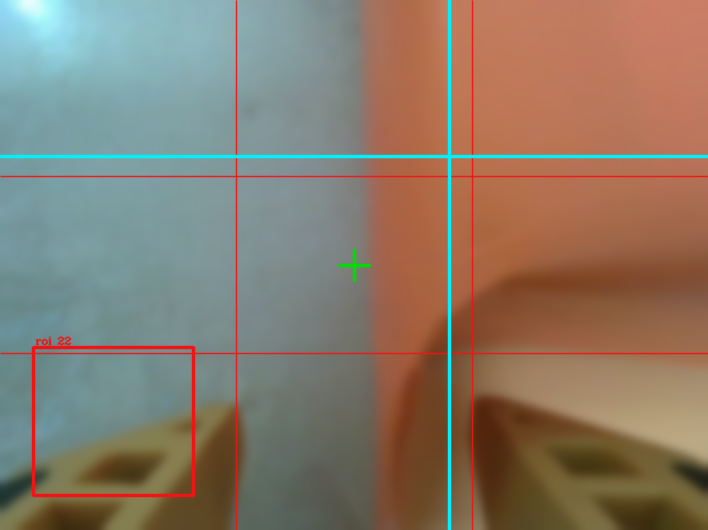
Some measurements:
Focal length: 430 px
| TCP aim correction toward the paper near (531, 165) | right: 0.05 m, then up: 0.04 m |
